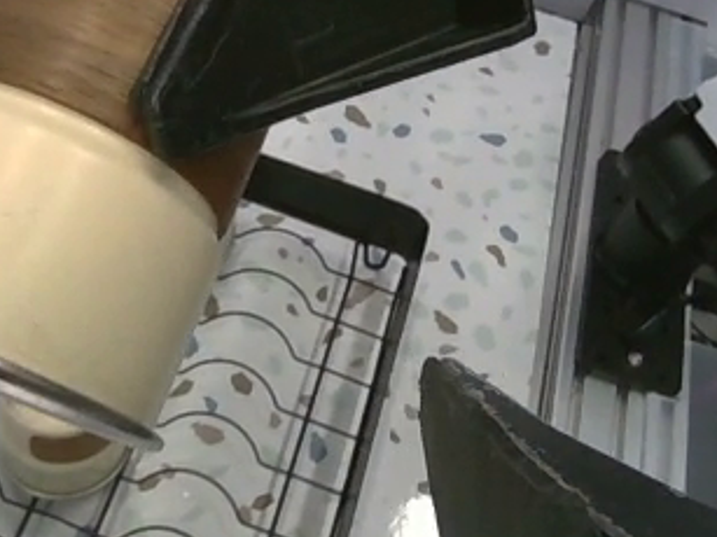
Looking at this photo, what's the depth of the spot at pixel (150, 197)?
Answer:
Approximately 15.3 cm
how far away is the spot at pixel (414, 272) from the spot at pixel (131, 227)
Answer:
Approximately 43.7 cm
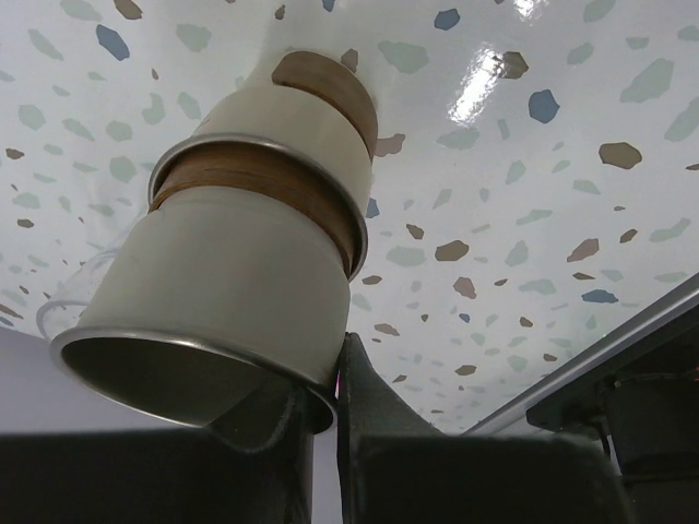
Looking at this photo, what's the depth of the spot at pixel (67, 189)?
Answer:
Approximately 26.6 cm
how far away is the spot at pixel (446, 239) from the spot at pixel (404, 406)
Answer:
Approximately 17.8 cm
